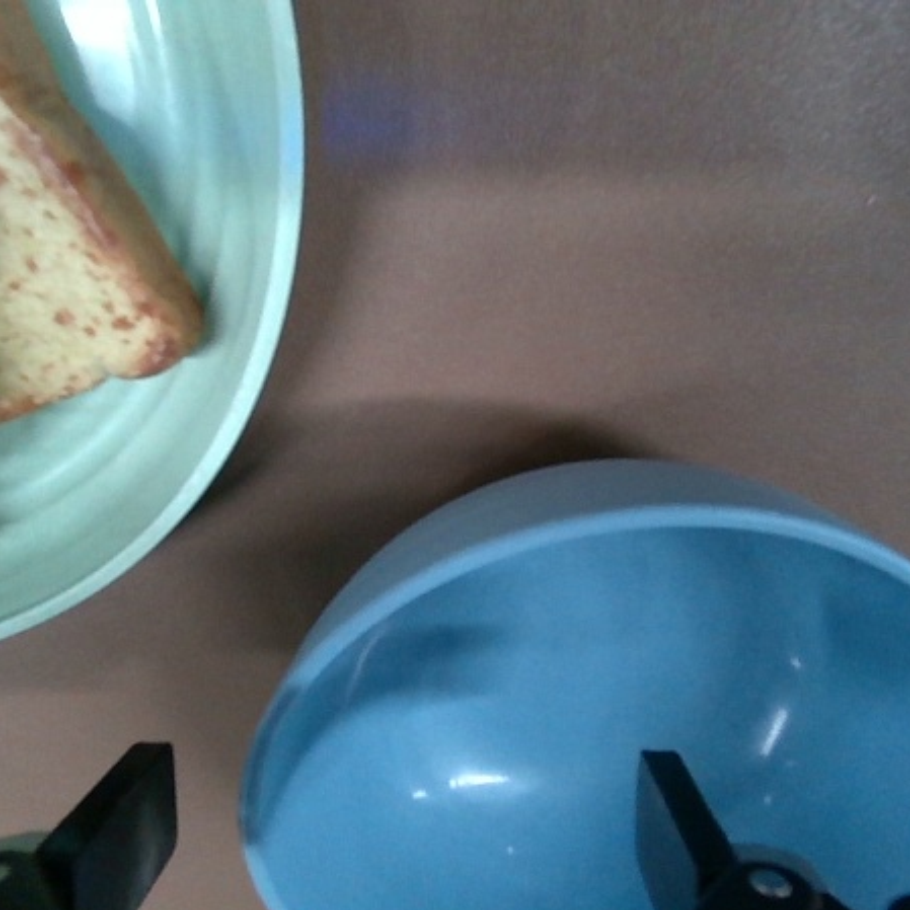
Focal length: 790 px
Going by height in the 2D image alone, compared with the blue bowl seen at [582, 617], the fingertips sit lower.
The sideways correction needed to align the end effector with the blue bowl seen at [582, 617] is 4 centimeters to the right.
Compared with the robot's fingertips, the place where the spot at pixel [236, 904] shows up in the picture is lower.
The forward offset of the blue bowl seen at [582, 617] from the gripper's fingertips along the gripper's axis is 2 centimeters.
